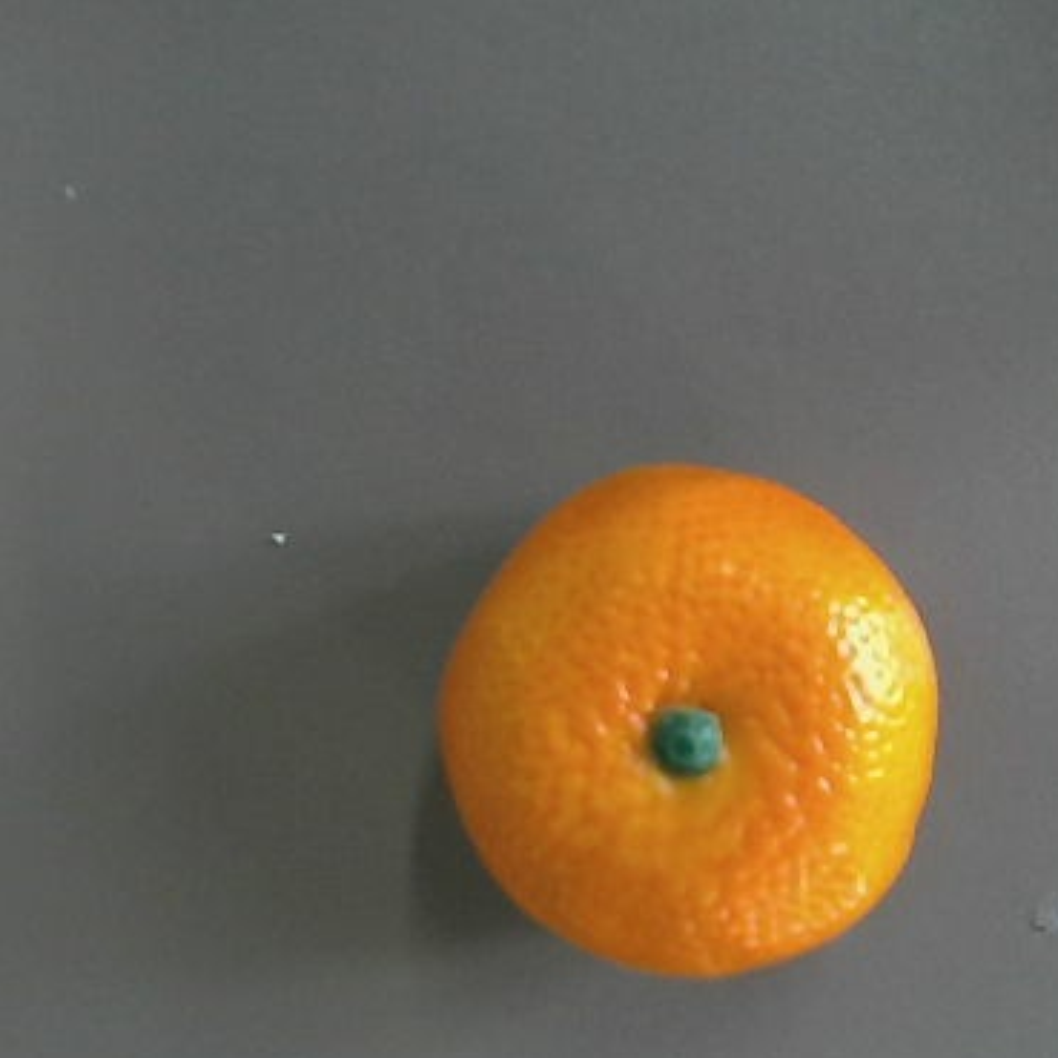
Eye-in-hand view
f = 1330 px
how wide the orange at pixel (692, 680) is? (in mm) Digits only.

65

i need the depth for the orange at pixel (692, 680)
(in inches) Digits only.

6.6

